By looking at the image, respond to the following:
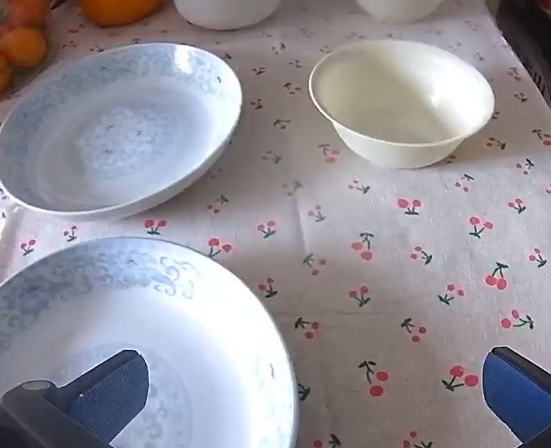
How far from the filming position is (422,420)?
0.216 metres

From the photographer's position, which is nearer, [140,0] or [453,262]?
[453,262]

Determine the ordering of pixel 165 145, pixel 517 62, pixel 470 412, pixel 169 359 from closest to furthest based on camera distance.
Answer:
pixel 470 412, pixel 169 359, pixel 165 145, pixel 517 62

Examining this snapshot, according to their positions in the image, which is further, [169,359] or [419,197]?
[419,197]

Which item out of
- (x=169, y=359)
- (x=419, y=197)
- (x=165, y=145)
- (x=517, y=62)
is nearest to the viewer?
(x=169, y=359)

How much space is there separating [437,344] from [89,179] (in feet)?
0.774

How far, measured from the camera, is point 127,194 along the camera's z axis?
0.311 metres

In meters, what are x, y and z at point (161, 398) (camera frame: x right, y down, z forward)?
(-0.054, 0.081, 0.227)

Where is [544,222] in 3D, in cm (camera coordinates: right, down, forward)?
(16.1, -0.1, 28.0)

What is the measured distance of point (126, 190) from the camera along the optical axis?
0.313 metres

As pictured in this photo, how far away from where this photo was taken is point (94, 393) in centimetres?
10.0

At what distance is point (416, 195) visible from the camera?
0.302 metres

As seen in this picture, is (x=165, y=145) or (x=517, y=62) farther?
(x=517, y=62)

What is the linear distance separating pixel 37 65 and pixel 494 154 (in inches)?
15.22

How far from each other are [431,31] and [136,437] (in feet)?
1.312

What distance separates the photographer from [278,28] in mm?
437

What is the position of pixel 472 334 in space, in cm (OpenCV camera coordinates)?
(9.8, 5.6, 24.2)

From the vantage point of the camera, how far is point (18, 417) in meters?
0.075

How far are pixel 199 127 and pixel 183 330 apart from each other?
0.153 metres

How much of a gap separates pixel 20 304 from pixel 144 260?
73 mm

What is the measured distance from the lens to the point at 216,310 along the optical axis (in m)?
0.246

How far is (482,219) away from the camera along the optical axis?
28.8 cm

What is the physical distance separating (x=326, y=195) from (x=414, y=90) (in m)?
0.109
